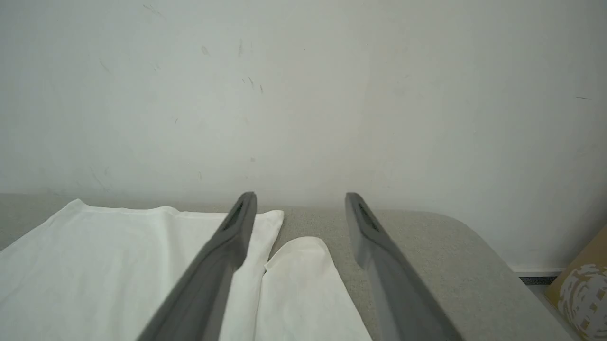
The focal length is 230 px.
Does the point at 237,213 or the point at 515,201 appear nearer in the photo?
the point at 237,213

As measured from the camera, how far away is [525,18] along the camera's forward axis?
36.7 centimetres

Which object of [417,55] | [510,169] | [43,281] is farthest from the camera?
[510,169]

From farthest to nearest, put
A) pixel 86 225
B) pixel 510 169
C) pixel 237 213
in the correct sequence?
1. pixel 510 169
2. pixel 86 225
3. pixel 237 213

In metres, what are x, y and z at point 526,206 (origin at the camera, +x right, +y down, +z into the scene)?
(0.561, 0.093, 0.558)

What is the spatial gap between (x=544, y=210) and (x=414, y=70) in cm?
52.1

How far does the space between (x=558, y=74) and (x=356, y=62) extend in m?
0.386

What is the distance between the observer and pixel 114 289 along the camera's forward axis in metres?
0.252

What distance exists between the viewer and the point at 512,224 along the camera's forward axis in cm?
58.6

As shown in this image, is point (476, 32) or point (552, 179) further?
point (552, 179)

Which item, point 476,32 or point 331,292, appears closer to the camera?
point 331,292

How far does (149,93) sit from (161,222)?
0.252m

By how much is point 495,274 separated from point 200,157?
556mm

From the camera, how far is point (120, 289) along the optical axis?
9.90 inches

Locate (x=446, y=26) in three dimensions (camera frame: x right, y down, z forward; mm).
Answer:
(244, -240, 378)

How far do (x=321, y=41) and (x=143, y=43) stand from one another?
30.9cm

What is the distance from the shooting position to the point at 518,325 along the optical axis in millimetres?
252

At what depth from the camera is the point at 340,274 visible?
0.969 ft

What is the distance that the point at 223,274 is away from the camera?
6.9cm

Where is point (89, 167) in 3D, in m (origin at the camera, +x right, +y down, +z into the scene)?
(-0.484, -0.005, 0.516)

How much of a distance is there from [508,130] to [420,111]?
7.72 inches

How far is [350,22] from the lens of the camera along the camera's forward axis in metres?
0.378

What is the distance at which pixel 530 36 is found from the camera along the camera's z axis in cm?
37.9
